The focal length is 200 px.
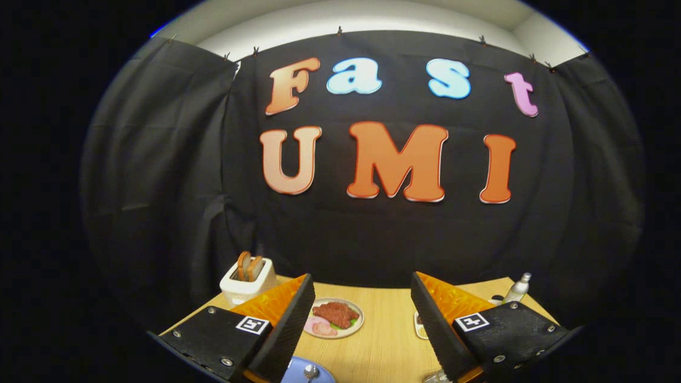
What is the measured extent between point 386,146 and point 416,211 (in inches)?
11.26

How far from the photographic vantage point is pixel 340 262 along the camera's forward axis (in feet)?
2.56

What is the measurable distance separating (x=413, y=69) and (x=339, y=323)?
1004 mm

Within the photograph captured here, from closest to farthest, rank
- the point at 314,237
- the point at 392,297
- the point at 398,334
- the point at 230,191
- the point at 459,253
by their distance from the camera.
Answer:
the point at 398,334 < the point at 392,297 < the point at 459,253 < the point at 314,237 < the point at 230,191

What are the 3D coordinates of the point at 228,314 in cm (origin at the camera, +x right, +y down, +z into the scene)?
(-6.2, 7.3, 7.1)

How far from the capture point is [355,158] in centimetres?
70.2

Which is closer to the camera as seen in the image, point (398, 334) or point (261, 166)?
point (398, 334)

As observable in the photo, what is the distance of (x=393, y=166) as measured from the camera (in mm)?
663

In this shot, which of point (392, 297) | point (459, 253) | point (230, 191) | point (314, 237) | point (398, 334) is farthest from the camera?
point (230, 191)

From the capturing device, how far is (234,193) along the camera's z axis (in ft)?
2.92

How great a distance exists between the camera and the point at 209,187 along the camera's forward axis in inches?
33.00

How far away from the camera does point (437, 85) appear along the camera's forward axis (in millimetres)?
567

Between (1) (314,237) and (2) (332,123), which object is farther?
(1) (314,237)

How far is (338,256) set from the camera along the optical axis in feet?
2.56

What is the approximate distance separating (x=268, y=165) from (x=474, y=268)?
1022 millimetres

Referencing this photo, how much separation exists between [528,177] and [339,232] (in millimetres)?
815

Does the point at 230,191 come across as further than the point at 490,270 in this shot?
Yes

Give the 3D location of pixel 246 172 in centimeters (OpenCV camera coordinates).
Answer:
(-46.9, -10.8, 89.5)

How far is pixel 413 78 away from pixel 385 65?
0.13 metres

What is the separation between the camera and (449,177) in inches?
23.88

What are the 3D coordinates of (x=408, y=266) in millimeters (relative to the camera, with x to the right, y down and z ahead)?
(262, 340, 692)

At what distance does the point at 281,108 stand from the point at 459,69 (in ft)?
2.55

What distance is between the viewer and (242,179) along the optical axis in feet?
2.95
